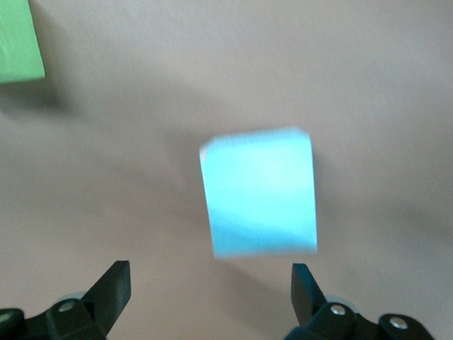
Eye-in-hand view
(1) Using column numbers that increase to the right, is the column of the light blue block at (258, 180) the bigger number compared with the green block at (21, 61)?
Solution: yes
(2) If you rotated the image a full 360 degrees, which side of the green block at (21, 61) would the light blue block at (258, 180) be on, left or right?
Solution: right
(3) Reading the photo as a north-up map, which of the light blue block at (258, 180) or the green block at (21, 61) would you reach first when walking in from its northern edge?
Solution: the green block
